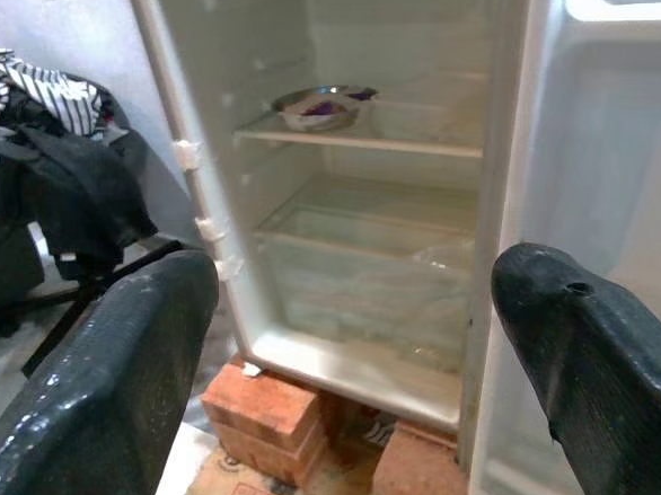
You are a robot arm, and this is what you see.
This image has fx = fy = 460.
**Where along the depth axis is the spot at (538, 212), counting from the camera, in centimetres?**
32.2 cm.

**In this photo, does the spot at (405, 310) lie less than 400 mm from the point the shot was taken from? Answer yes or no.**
No

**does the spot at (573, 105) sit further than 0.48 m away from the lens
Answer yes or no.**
No

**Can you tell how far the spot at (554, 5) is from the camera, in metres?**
Estimated at 0.245 m.

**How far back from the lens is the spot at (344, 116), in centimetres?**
Close to 63.6 cm.

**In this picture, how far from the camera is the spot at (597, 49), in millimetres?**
That's 248 mm.

